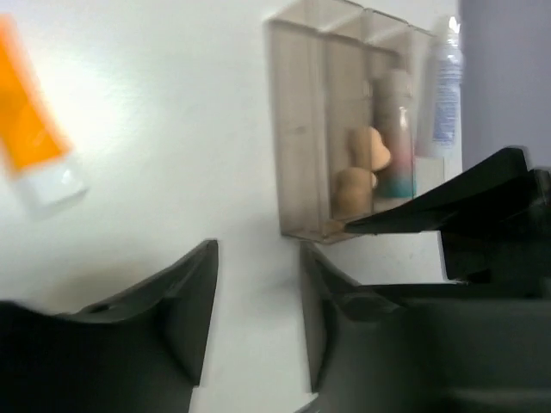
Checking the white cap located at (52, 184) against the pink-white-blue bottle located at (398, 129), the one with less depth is the white cap.
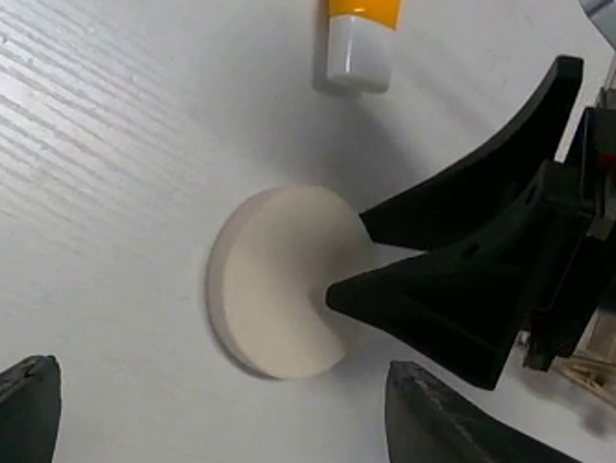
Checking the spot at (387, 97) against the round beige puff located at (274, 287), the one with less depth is the round beige puff located at (274, 287).
